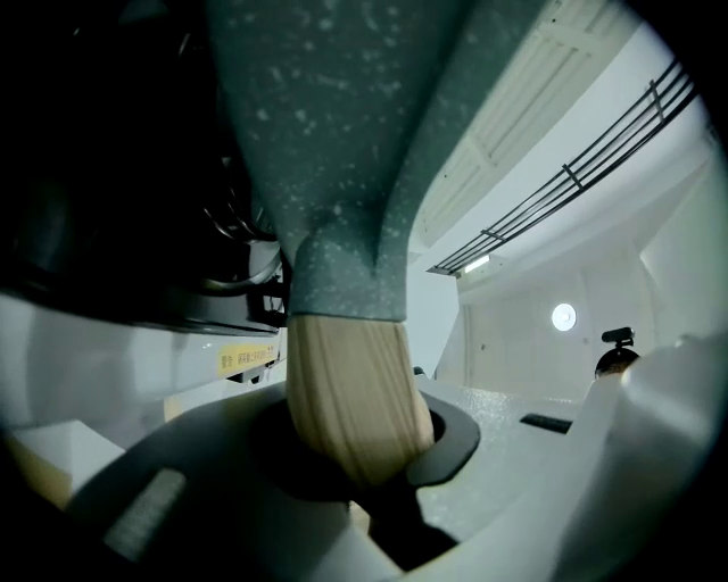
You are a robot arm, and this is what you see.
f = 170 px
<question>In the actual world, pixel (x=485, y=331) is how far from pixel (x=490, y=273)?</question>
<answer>about 147.6 centimeters</answer>
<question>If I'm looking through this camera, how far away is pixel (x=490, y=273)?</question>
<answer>about 369.4 centimeters</answer>
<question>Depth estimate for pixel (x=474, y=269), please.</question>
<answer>about 406.9 centimeters</answer>
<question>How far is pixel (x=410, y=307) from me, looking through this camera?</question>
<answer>about 318.3 centimeters</answer>
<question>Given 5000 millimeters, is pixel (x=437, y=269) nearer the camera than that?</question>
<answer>yes</answer>
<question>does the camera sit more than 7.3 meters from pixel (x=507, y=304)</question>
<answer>no</answer>
